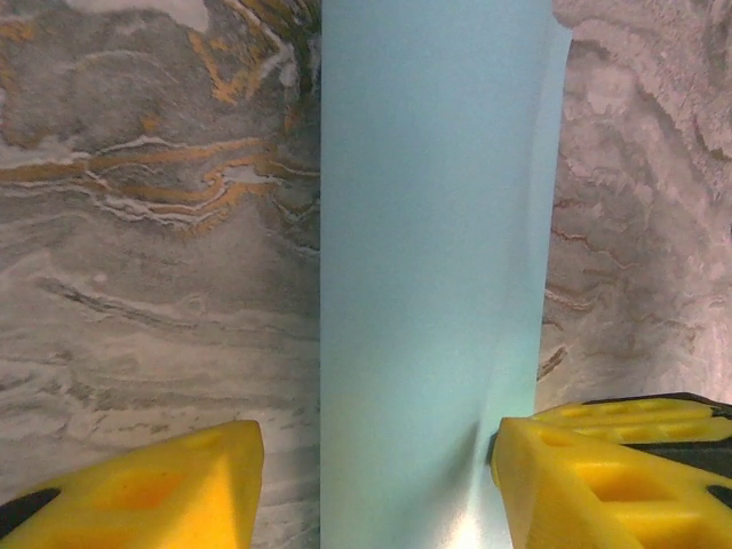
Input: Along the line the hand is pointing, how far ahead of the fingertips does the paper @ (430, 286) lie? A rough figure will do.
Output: ~1 inch.
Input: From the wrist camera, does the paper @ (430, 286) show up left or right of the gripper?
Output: Right.
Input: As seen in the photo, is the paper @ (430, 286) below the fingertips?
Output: No.
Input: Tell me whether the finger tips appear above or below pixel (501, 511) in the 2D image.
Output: In the 2D image, the finger tips are above pixel (501, 511).
